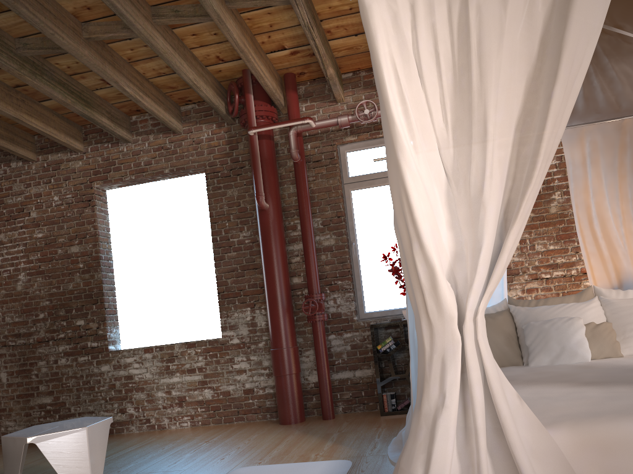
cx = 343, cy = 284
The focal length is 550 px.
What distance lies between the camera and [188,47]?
472 centimetres

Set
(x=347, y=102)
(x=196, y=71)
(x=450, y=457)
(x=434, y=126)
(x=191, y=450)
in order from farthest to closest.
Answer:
(x=347, y=102) → (x=196, y=71) → (x=191, y=450) → (x=434, y=126) → (x=450, y=457)

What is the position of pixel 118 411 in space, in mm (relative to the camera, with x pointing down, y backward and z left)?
(1358, -5783, 2377)

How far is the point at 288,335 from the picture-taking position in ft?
17.1

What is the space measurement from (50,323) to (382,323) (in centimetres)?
367

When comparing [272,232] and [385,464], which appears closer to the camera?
[385,464]

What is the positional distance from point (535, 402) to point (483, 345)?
69cm

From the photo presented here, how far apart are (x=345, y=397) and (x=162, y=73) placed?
11.6ft

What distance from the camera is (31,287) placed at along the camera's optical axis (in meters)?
6.03

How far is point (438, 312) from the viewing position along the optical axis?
176 centimetres

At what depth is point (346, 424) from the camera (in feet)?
15.7

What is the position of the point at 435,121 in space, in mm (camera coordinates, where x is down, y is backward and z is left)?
(-546, -1834, -307)

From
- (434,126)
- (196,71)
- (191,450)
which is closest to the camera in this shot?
(434,126)

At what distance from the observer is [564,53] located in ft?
5.57

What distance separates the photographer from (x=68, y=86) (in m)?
4.91

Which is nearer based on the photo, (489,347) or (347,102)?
(489,347)

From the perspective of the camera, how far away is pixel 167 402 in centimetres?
569

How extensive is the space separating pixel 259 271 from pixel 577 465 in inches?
164

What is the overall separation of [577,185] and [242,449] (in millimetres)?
3202

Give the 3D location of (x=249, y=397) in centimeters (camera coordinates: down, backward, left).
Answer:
(115, -554, 95)

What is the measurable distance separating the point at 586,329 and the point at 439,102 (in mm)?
2185

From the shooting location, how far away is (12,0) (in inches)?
138

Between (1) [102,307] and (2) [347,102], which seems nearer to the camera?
(2) [347,102]
